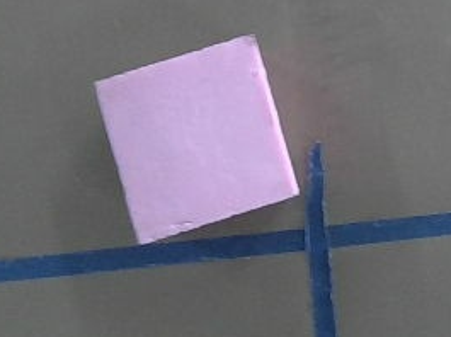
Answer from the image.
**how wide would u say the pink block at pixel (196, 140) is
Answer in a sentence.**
The estimated width of the pink block at pixel (196, 140) is 59 mm.

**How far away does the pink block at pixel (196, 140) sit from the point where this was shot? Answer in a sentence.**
The pink block at pixel (196, 140) has a depth from the camera of 280 mm.

